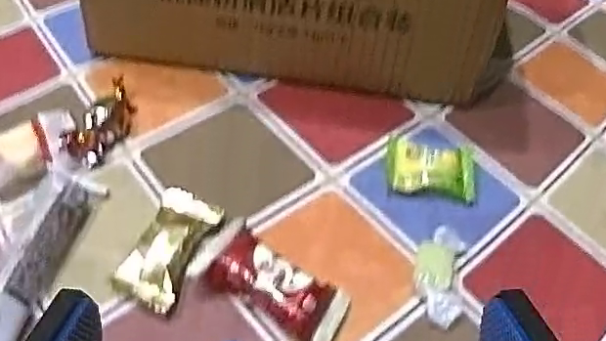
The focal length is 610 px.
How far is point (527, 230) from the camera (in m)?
0.278
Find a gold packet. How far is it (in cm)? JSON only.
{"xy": [170, 249], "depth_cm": 24.8}
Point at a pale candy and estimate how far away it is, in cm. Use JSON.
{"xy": [440, 273], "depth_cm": 24.6}
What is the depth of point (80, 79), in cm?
33.9
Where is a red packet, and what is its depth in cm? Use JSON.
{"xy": [276, 288], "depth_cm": 22.8}
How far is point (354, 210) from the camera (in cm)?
28.2
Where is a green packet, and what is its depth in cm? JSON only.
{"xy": [429, 167], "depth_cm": 28.8}
